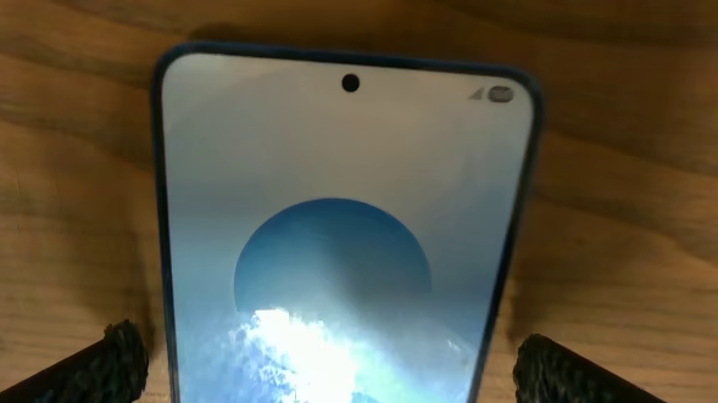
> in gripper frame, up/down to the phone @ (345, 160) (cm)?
4.7 centimeters up.
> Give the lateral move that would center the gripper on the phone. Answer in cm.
0.4 centimeters right.
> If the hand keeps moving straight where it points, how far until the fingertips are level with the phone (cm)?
0.9 centimeters.
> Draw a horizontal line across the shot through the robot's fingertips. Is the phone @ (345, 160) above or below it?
Above.
